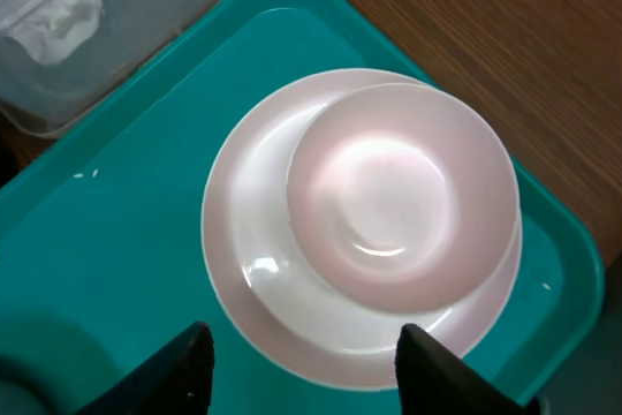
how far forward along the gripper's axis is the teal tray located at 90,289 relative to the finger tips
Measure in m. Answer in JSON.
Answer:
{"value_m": 0.116}
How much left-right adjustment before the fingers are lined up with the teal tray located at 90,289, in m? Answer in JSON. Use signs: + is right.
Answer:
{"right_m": -0.134}
